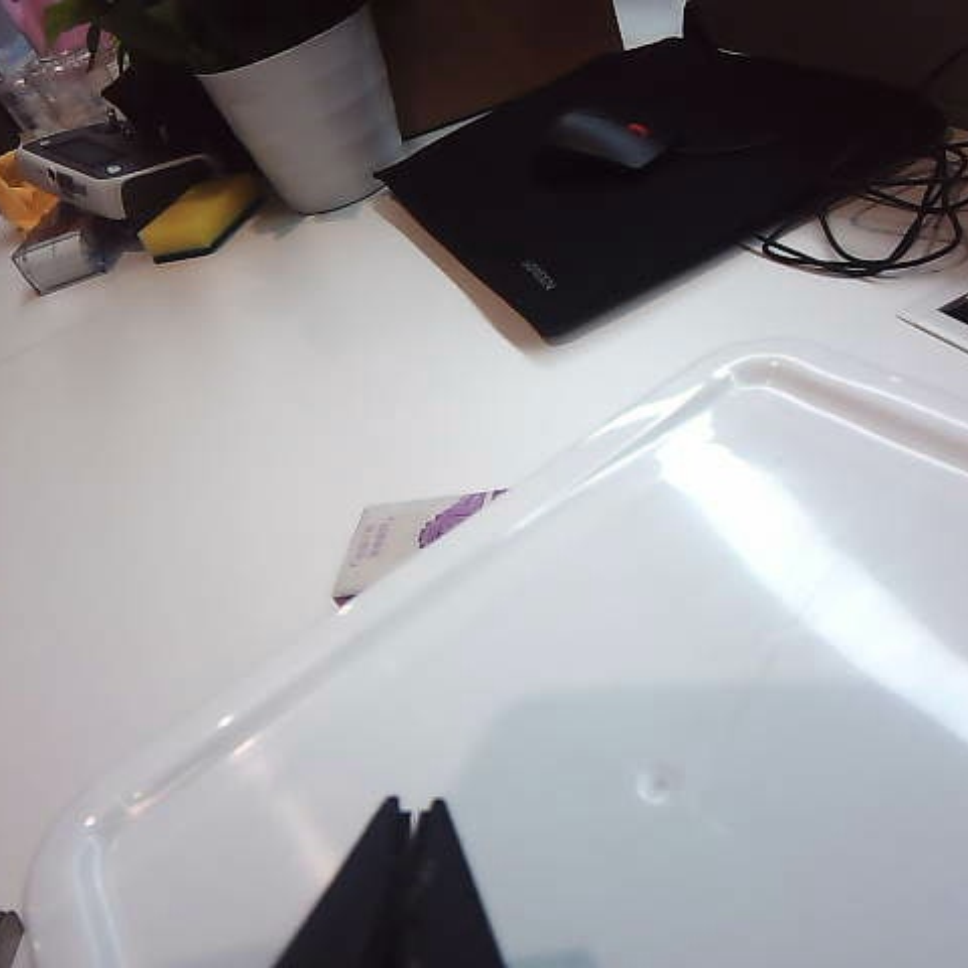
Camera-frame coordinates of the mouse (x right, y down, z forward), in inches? (2.2, -9.2, 24.2)
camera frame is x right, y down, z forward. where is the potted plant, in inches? (-6.6, -12.6, 28.3)
